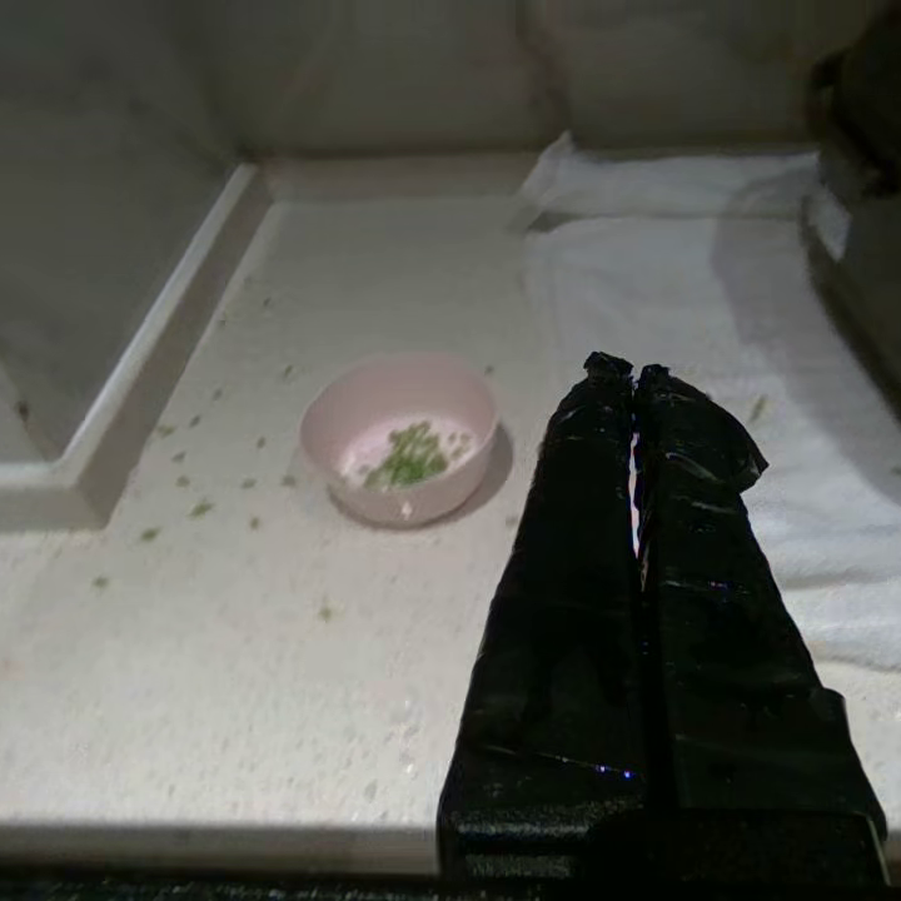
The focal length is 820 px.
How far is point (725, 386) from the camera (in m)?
0.557
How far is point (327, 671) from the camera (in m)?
0.420
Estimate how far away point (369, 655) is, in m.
0.426
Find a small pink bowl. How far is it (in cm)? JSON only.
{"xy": [398, 389], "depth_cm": 53.8}
